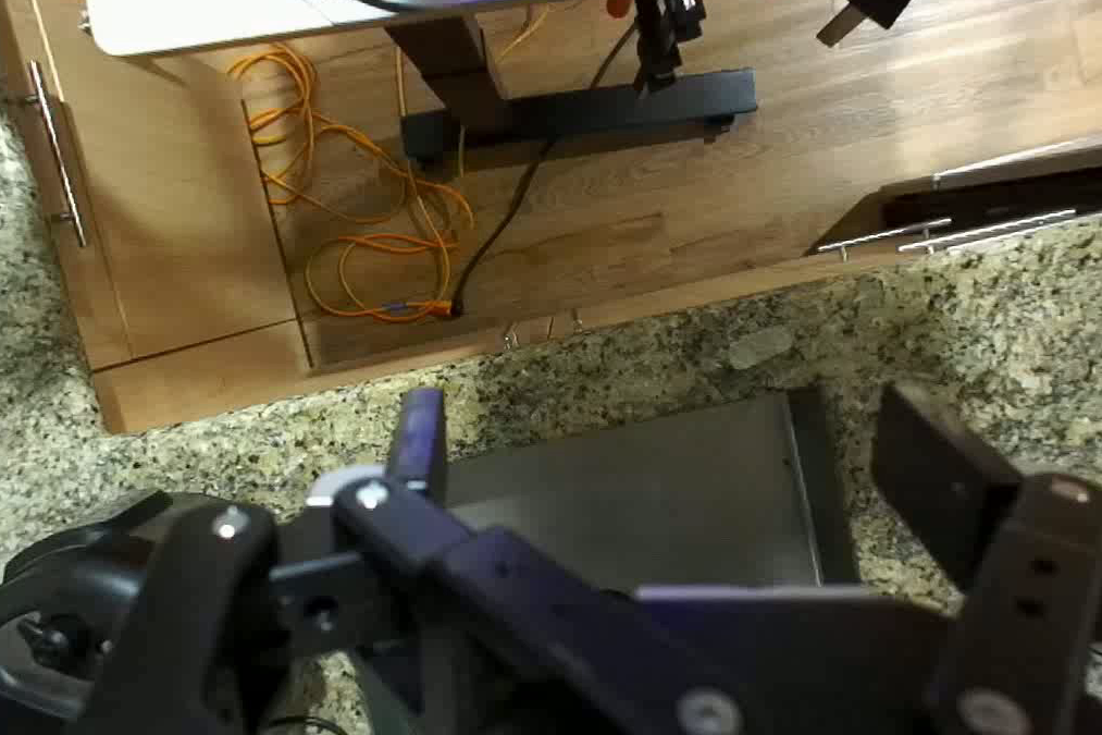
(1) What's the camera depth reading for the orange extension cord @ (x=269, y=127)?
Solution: 159.2 centimeters
